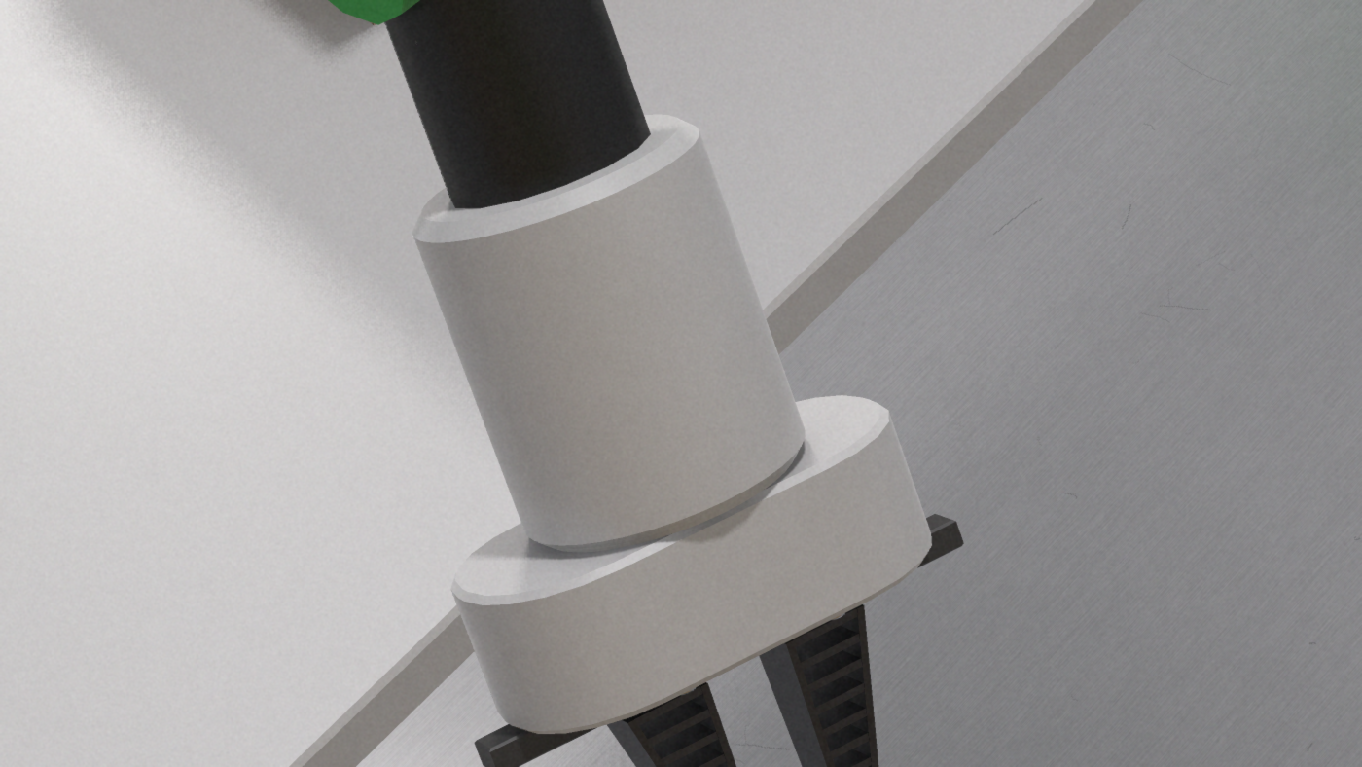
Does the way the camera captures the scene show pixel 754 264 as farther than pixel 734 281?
Yes

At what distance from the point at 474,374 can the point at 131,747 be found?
38.7 centimetres

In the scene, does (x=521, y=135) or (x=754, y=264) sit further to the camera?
(x=754, y=264)

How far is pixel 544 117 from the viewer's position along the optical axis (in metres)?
0.72

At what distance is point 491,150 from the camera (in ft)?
2.37

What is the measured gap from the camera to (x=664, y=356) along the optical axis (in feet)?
2.38

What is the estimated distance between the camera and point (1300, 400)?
2.19 metres

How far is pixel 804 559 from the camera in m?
0.75

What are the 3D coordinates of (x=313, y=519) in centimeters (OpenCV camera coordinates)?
(-10.8, 4.0, 113.8)

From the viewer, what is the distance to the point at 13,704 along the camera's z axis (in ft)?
3.62

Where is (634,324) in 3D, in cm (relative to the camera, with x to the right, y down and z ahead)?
(-0.9, -1.1, 72.3)

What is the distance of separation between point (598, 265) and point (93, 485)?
45.8 centimetres

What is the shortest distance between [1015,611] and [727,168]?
940 millimetres

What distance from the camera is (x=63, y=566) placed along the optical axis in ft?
3.71

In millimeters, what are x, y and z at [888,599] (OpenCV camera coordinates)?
(113, 118, 2120)

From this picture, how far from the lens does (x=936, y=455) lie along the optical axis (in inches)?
85.58

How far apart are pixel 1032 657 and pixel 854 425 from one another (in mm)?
1353

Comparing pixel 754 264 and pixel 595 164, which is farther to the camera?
pixel 754 264

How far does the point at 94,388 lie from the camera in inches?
45.89

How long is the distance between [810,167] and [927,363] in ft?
3.30

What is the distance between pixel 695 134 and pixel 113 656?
16.83 inches
